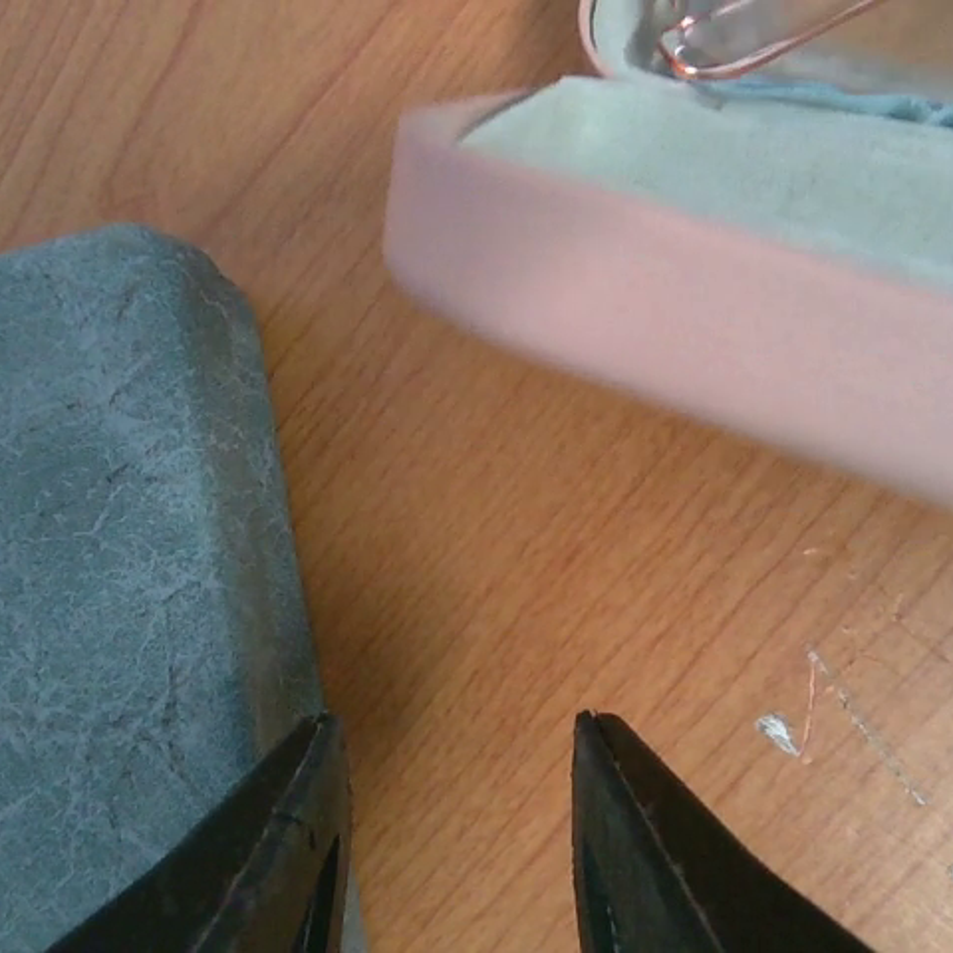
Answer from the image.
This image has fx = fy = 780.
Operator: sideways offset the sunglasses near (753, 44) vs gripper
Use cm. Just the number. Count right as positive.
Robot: 4.6
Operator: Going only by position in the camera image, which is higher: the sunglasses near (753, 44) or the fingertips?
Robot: the sunglasses near (753, 44)
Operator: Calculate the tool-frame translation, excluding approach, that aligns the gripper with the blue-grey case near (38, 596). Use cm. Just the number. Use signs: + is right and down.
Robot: (-6.0, -1.0)
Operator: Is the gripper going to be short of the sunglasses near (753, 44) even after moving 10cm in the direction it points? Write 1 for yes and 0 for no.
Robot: 0
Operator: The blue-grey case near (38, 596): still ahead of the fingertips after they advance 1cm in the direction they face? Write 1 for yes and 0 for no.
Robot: 1
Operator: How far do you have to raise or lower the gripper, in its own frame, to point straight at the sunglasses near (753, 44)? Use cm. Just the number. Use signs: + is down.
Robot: -8.3
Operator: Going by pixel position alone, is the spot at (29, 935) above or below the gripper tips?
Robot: below
